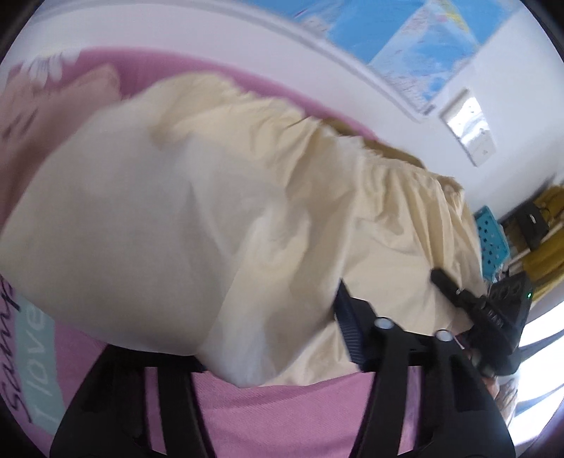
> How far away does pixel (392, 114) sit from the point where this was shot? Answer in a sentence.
That's 277 mm.
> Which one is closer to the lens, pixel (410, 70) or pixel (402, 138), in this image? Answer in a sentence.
I'd say pixel (410, 70).
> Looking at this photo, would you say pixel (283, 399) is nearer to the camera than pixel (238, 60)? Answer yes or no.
Yes.
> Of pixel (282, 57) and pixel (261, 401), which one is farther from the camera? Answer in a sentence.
I'd go with pixel (282, 57).
